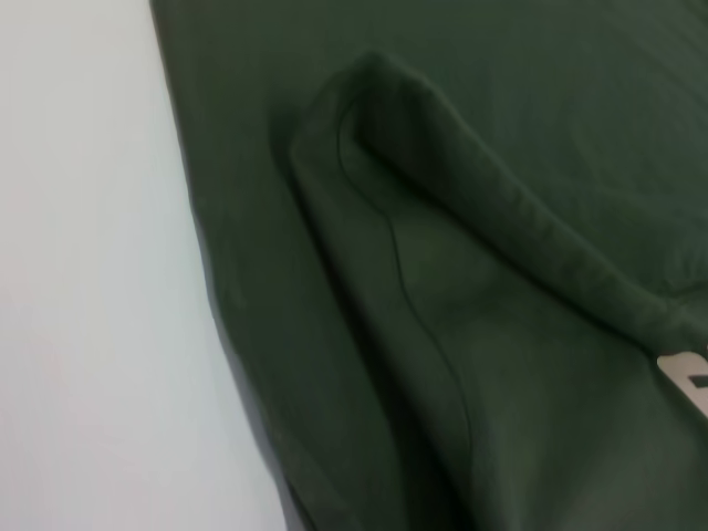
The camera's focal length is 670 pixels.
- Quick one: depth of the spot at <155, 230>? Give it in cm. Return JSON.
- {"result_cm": 22.5}
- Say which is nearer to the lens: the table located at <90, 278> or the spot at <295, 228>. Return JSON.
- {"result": "table located at <90, 278>"}
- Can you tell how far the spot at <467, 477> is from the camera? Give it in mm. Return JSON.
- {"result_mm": 227}
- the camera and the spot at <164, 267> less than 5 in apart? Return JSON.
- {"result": false}
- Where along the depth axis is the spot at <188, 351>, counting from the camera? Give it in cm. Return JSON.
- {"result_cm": 21.0}
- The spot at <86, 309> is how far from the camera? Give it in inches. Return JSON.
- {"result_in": 7.9}
